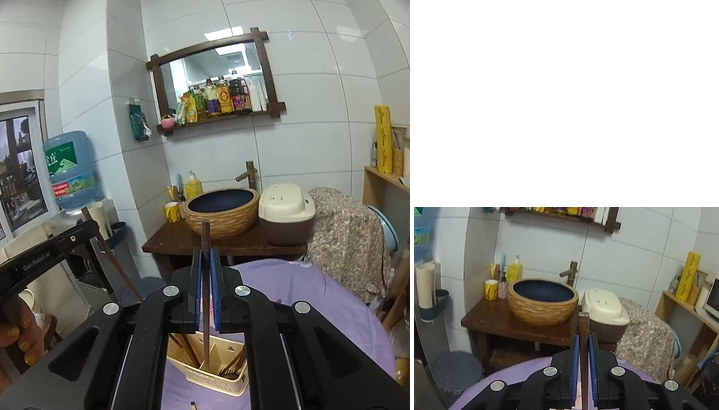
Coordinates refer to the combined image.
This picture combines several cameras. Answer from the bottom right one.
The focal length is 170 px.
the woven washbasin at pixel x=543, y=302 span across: 346 mm
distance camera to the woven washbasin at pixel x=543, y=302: 744 mm
